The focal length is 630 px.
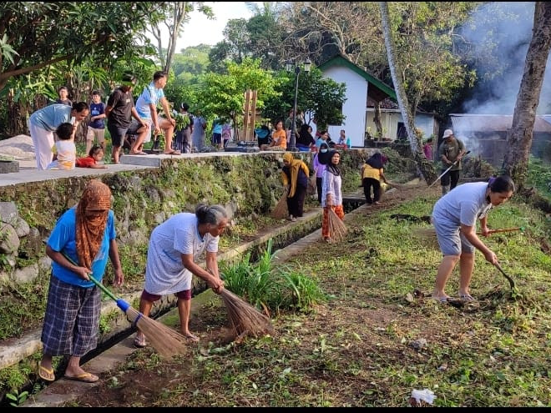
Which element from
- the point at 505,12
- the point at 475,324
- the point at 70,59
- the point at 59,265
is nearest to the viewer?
the point at 59,265

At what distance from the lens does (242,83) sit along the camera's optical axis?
19065 millimetres

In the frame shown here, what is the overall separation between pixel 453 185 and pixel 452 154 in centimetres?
75

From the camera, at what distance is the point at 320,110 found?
20.8m

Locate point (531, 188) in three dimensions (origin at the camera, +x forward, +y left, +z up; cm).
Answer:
(1428, -549, 38)

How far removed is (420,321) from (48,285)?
3333mm

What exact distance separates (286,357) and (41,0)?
14.8ft

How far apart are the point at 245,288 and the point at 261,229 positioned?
4.79 meters

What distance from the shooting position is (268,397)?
13.2 feet

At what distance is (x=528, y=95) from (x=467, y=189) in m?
8.37

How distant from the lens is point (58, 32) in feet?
22.2

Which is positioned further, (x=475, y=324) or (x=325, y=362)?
(x=475, y=324)

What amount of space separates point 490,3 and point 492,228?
23.6m

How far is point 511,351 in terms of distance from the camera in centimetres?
484

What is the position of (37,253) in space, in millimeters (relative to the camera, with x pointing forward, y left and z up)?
(5628, 2201, -433)

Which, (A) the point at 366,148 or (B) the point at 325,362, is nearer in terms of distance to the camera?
(B) the point at 325,362

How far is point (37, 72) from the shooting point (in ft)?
27.5

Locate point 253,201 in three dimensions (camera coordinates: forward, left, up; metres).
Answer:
(11.12, 0.40, 0.09)

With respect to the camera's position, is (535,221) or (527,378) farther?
(535,221)

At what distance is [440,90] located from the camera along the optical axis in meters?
31.7

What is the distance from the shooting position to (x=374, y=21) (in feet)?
102

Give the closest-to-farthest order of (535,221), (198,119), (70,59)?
(70,59), (535,221), (198,119)

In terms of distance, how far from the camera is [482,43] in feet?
102
